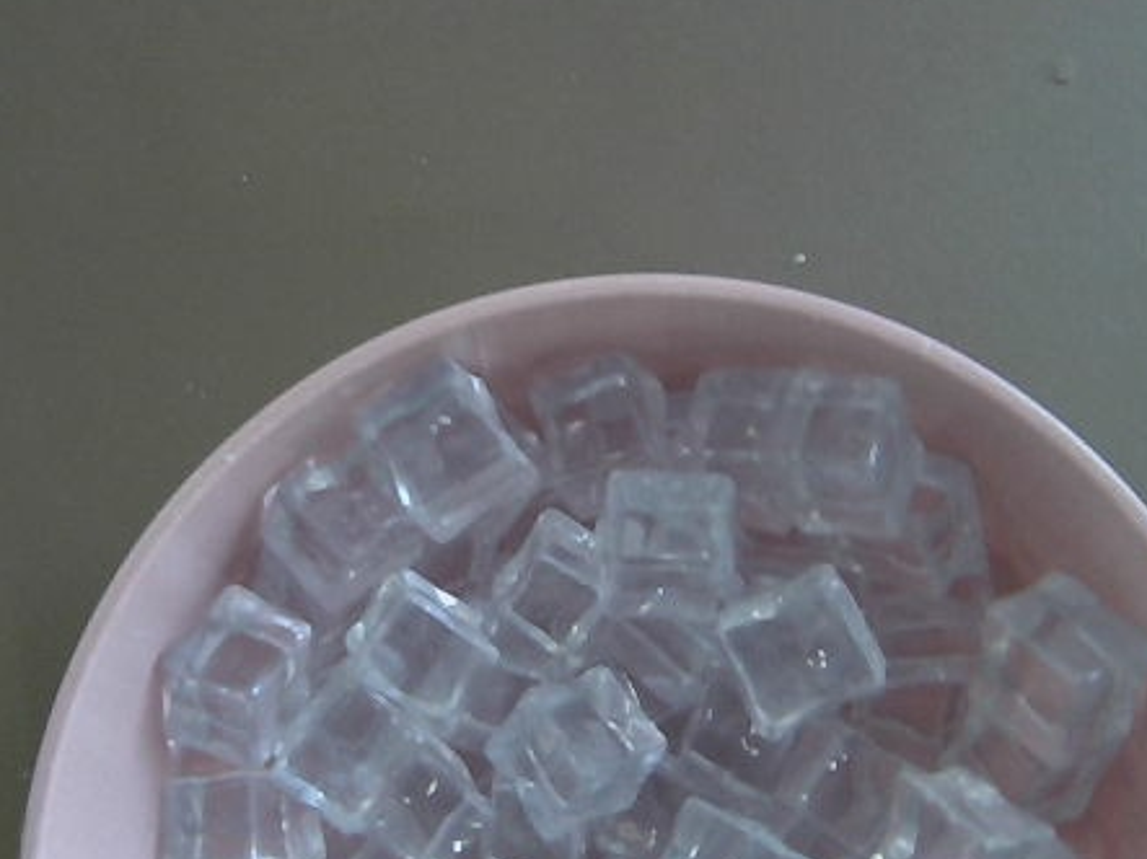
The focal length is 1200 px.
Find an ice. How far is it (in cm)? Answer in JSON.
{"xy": [231, 829], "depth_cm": 22.8}
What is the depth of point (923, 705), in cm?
23.2
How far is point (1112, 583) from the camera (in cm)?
20.1
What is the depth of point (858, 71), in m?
0.297
